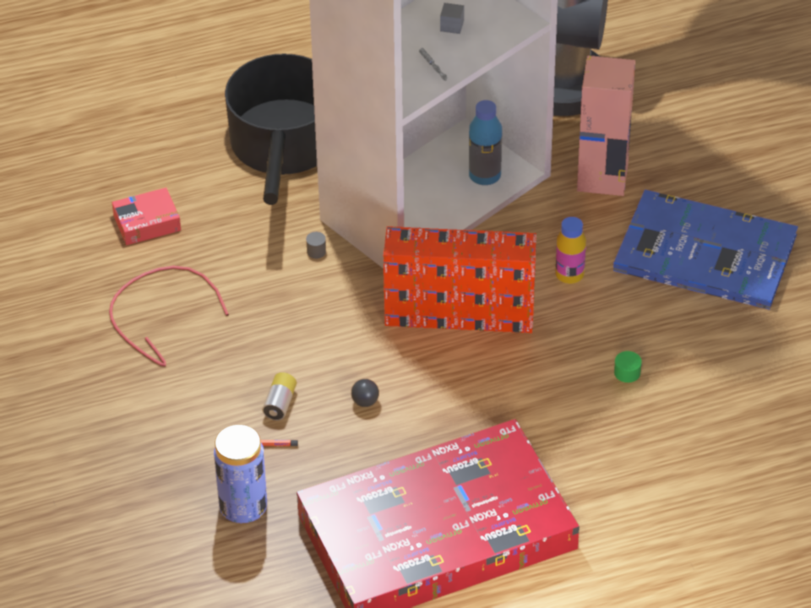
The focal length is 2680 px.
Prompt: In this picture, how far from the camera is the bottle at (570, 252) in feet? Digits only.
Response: 12.6

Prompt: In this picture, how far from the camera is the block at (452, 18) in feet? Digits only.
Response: 12.4

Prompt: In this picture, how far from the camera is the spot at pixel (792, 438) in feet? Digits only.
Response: 12.1

